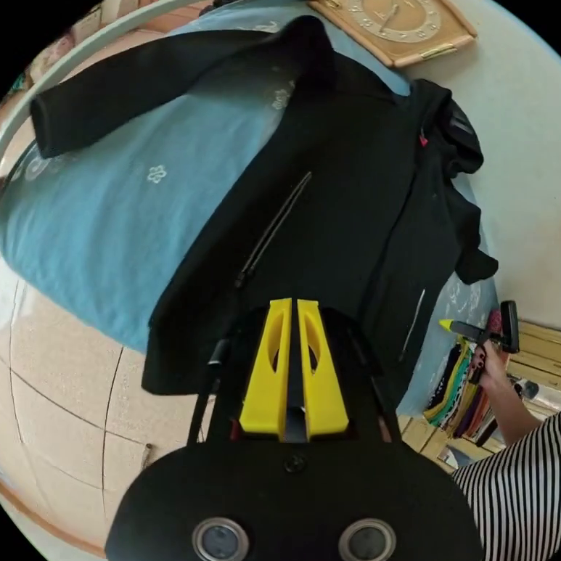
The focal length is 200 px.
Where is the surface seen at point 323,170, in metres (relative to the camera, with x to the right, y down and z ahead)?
(0.057, -0.155, 0.265)

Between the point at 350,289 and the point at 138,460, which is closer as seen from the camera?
the point at 350,289

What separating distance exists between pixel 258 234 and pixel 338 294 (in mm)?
141

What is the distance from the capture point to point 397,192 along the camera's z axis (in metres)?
0.329

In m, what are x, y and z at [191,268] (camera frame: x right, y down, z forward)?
(-0.090, -0.014, 0.200)

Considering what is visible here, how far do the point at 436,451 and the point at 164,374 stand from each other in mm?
1930

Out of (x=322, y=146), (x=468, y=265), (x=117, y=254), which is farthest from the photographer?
(x=468, y=265)

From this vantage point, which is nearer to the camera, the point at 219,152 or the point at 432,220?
the point at 219,152

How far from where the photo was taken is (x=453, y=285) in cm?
50.5

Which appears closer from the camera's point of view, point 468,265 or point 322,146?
point 322,146

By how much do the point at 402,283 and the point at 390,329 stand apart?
0.300ft

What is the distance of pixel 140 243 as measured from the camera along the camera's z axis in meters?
0.186

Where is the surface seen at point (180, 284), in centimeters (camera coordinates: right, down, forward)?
(-10.0, 0.2, 19.4)

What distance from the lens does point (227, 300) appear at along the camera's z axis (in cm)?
22.7

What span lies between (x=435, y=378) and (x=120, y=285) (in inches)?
33.14

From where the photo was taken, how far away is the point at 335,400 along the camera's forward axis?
64 millimetres

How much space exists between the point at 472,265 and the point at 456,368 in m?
0.371

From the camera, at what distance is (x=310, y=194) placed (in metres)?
0.261

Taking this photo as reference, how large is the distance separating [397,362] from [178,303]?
0.425 metres

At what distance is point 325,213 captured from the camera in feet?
0.894

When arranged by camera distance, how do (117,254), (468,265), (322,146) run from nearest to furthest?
(117,254) < (322,146) < (468,265)

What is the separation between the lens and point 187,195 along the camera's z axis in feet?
0.658

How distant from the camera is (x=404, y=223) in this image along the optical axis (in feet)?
1.125
